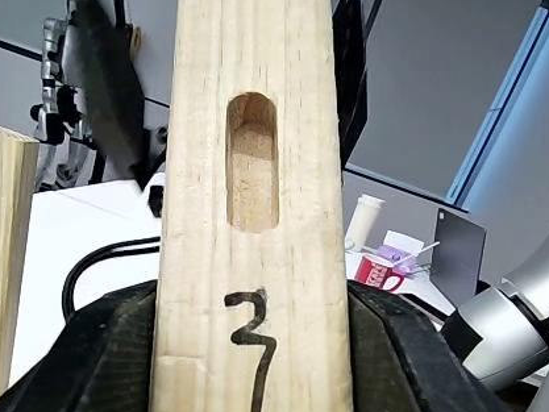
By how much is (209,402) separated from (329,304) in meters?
0.031

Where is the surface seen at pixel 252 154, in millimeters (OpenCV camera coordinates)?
(-6, -12, 99)

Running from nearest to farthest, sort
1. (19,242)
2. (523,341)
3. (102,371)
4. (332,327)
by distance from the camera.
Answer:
(102,371) → (332,327) → (19,242) → (523,341)

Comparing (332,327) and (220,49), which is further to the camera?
(220,49)

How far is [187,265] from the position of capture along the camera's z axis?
0.082 metres

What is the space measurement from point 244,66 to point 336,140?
0.028 meters

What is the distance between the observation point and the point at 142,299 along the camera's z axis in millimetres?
79

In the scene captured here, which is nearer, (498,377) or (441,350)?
(441,350)

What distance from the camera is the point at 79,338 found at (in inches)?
2.54

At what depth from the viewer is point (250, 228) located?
0.299 ft

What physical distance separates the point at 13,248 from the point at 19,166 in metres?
0.044

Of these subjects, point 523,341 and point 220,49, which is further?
point 523,341

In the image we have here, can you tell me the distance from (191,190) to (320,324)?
40 millimetres

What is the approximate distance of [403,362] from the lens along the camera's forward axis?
0.199 feet

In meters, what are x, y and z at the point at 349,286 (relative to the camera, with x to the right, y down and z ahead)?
(0.017, 0.019, 0.090)

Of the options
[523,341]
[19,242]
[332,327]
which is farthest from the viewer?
[523,341]

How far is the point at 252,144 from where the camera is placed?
100 mm

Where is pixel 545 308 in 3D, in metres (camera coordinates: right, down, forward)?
(0.195, 0.074, 0.288)

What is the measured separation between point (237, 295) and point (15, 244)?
188 millimetres

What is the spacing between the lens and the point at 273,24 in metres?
0.109

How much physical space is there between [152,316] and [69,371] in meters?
0.024

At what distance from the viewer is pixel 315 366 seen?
7.7 cm

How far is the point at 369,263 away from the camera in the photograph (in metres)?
0.965
